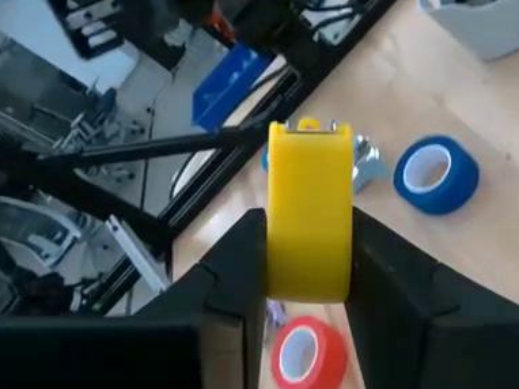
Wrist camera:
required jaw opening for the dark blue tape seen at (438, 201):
0.062 m
